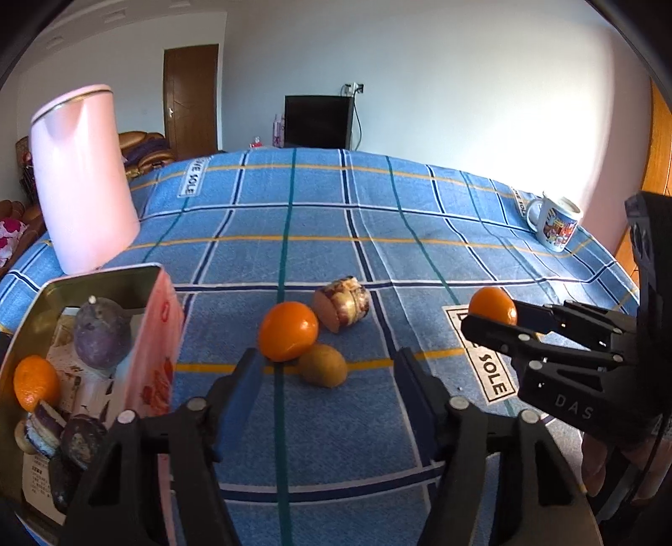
Seen from the camera, pixel (228, 166) lies at a depth of 13.4 inches.
Along the camera's viewing axis, pixel (497, 321) is 5.1 inches out.
Between pixel (395, 491) and pixel (511, 158), the lens is nearest to pixel (395, 491).
In the comparison between pixel (207, 113) and pixel (204, 266), the closer to the camera is pixel (204, 266).
The estimated depth of pixel (388, 149) from the camera is 54.7 inches.
Pixel (395, 491) lies at a distance from pixel (207, 113) of about 180.5 inches.
